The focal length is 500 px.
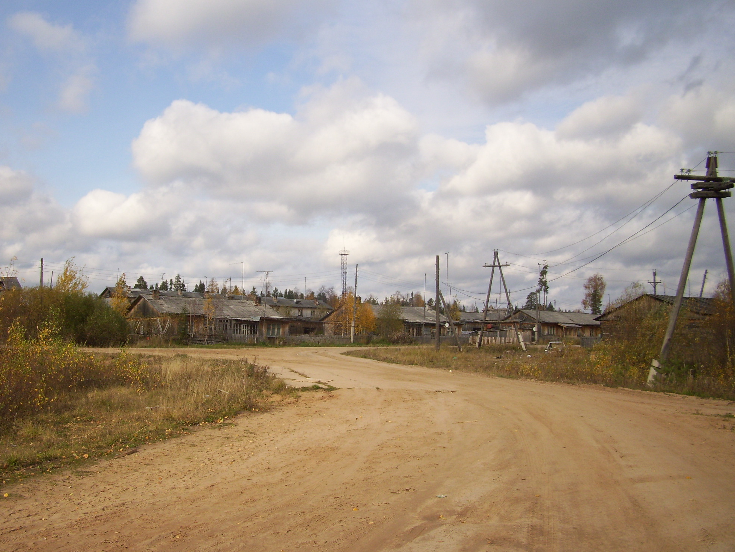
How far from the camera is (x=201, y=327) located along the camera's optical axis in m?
51.1

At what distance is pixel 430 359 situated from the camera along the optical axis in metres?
31.3

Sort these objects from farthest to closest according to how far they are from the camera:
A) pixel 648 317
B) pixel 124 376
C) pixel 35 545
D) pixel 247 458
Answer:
pixel 648 317 → pixel 124 376 → pixel 247 458 → pixel 35 545

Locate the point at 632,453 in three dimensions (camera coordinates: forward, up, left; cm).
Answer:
(799, -285, -425)

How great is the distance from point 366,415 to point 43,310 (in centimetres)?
2729

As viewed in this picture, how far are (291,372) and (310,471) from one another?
1468 cm

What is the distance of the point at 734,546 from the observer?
4686 mm

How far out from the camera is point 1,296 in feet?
40.6

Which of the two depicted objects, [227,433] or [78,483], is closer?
[78,483]

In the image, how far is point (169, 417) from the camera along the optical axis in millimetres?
10386

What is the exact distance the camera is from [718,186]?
55.3 ft

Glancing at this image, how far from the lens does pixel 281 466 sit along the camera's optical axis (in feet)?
23.9

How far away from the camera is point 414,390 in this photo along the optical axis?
16409mm

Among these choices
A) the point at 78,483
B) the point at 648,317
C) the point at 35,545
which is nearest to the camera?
the point at 35,545

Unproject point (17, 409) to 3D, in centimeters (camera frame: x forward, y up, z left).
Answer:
(986, -267, 700)

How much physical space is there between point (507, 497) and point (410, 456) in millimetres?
2169

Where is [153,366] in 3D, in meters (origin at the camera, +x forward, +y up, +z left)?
(17.31, -3.18, 7.51)

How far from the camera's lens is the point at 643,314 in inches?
881

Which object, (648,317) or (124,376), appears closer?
(124,376)

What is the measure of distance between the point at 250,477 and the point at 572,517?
4019mm

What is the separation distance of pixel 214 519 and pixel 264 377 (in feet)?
40.8

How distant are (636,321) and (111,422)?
2029 centimetres

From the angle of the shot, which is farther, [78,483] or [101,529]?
[78,483]
